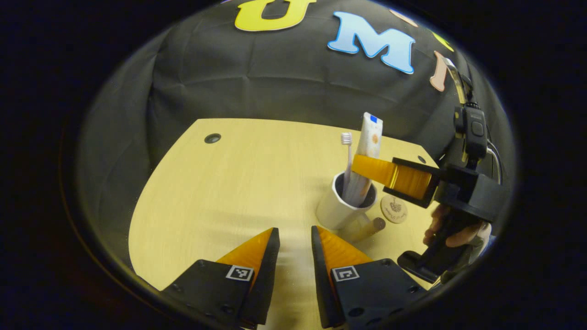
Input: How far from the camera would you say the surface at x=279, y=275 is?
A) 19.2 centimetres B) 35.3 centimetres
Output: A
Input: Under 50 centimetres from the camera, the surface at x=224, y=208?
A) No B) Yes
Output: B
Input: Checking: how far is the surface at x=257, y=208 from my camera right now?
A) 14.3 centimetres B) 59.3 centimetres C) 29.1 centimetres
Output: C
